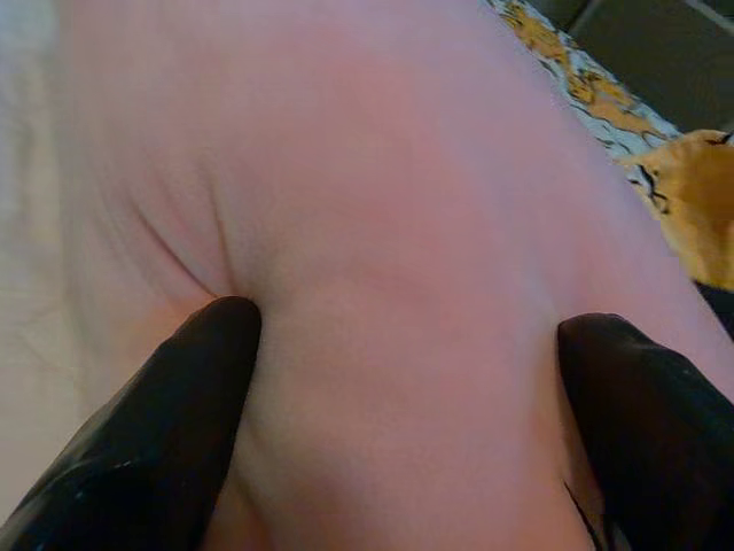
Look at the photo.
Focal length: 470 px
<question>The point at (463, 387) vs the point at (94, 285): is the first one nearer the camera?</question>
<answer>Yep.</answer>
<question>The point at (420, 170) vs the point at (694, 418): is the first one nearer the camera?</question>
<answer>Nope.</answer>
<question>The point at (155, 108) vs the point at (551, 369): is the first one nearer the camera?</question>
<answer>Nope.</answer>
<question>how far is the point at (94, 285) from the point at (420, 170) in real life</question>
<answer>4 inches.</answer>
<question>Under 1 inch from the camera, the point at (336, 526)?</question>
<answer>Nope.</answer>
